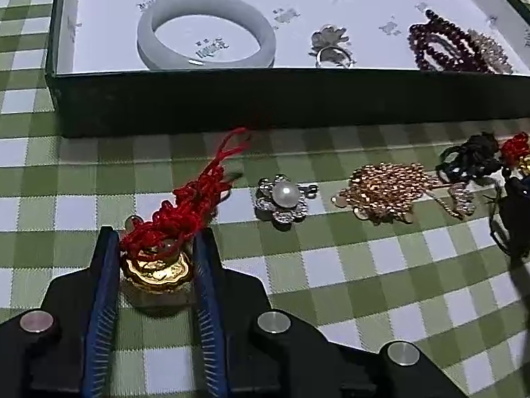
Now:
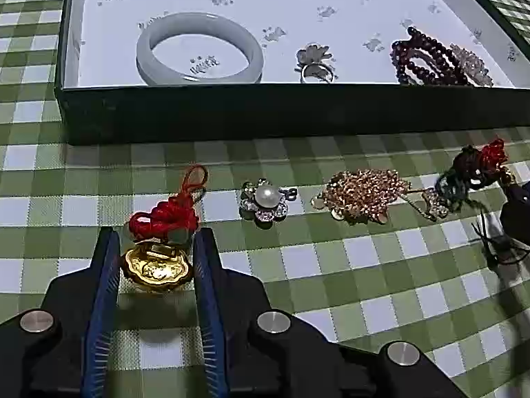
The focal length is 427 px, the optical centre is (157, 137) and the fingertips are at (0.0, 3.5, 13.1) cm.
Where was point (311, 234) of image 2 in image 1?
[333, 236]
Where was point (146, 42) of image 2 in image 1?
[148, 23]
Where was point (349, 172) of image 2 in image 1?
[372, 167]
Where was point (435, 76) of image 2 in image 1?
[455, 62]
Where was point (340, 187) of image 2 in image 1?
[363, 183]
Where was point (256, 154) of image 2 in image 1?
[271, 146]
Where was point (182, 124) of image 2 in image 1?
[188, 113]
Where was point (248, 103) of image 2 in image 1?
[260, 90]
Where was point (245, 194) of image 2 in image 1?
[261, 192]
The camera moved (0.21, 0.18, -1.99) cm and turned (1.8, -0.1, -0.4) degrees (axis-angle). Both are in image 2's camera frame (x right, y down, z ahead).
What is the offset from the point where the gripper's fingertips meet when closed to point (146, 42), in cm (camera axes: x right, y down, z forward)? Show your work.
In image 1: (148, 23)
Lens distortion: small
With the camera's turn undone = (148, 23) rotated by (-1.8, 0.1, 0.4) degrees = (150, 37)
Disparity in y = 37 - 42 = -5 px, too small to triangulate
Depth ≈ 22.7 cm
Right of the camera = (x - centre x) × depth / focal length = (146 - 157) × 22.7 / 427 = -0.6 cm
Down from the camera = (y - centre y) × depth / focal length = (42 - 137) × 22.7 / 427 = -5.1 cm
Offset = (right, down, depth) - fingertips = (-0.6, -5.1, 22.7) - (0.0, 3.5, 13.1) = (-0.6, -8.6, 9.6) cm
Between the fingers? no
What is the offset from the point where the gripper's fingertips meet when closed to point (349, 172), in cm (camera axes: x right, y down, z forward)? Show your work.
In image 1: (372, 167)
Lens distortion: too large to triangulate
Depth ≈ 18.2 cm
Right of the camera ≈ 8.9 cm
Down from the camera ≈ 1.6 cm
Offset = (right, down, depth) - fingertips = (8.9, 1.6, 18.2) - (0.0, 3.5, 13.1) = (8.9, -1.9, 5.1) cm
Between the fingers? no
